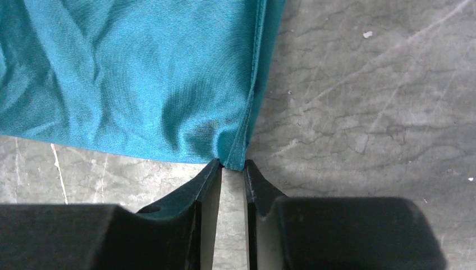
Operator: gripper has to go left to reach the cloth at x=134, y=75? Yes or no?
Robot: yes
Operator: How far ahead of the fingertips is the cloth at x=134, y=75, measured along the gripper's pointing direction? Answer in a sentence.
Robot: Projected onto the approach axis, the distance from the fingertips to the cloth at x=134, y=75 comes to 1.7 in.
